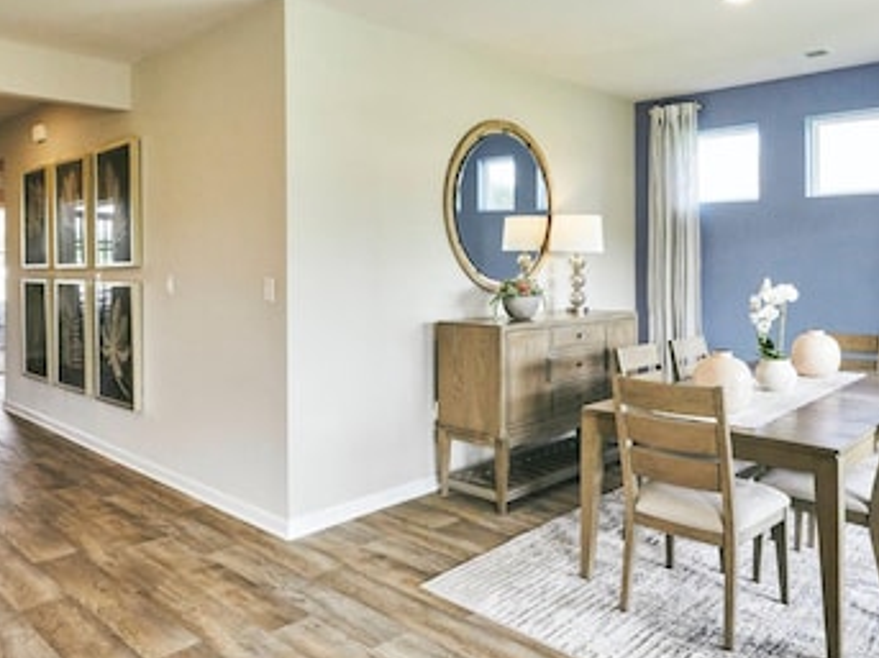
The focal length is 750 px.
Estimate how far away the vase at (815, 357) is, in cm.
367.6
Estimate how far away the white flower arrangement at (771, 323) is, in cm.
345.1
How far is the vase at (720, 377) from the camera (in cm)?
302.0
